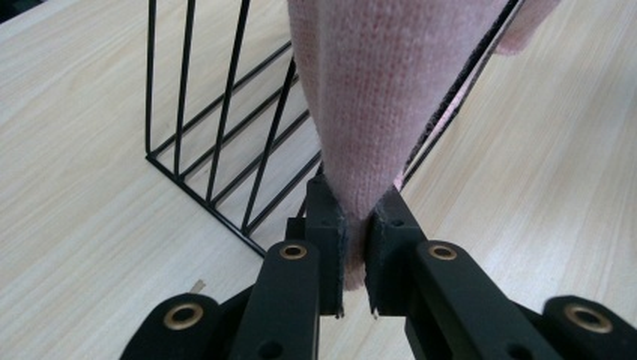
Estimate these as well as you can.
[request] what's the real distance pixel 269,117 to pixel 105,272
(in m) Round it.
[reply] 0.16
[request] what's the real distance pixel 54,201 to pixel 589,108
(in m) Round it.
[reply] 0.44
[request] what's the real distance pixel 469,222 to pixel 71,260
(in m) Round it.
[reply] 0.27
[request] What's the range from the camera to pixel 269,117 (m)? Round it.
[reply] 0.27
[request] In this picture, how far from the camera is pixel 54,201 (m)? Round it.
[reply] 0.22
[request] What distance separates pixel 469,222 from the camera (m)? Round it.
[reply] 0.23
